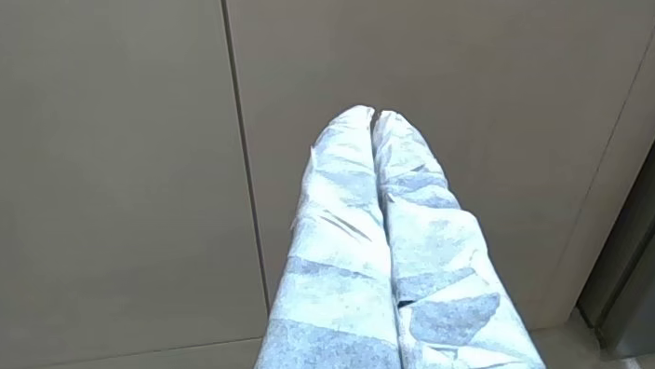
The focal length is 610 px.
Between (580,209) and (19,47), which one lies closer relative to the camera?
(19,47)

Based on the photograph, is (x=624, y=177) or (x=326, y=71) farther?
(x=624, y=177)

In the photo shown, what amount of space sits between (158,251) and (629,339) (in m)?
0.87

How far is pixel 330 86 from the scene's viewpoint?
730mm

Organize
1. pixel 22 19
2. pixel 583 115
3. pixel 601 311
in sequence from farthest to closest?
pixel 601 311 > pixel 583 115 > pixel 22 19

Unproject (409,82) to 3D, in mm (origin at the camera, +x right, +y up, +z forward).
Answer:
(101, 125, 738)

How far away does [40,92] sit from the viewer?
697 mm

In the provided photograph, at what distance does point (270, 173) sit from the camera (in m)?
0.83

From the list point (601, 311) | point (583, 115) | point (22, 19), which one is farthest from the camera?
point (601, 311)

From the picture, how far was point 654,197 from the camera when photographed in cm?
93.0

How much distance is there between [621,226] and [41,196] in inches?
36.29

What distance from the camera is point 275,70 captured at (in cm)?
70.3

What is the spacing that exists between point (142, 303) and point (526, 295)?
0.70 metres

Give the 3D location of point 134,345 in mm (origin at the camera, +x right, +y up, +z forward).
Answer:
(-358, -298, 1130)

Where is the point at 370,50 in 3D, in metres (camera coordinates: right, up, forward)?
(0.051, 0.156, 0.700)

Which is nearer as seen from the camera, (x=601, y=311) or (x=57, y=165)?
(x=57, y=165)

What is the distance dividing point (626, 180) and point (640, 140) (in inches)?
3.48

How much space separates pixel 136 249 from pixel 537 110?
617mm

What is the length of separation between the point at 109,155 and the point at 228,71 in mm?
206

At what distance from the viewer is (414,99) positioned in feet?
2.48

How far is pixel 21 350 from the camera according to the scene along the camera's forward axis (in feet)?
3.59

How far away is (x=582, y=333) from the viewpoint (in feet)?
4.09

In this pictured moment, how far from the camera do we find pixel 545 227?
1010 mm
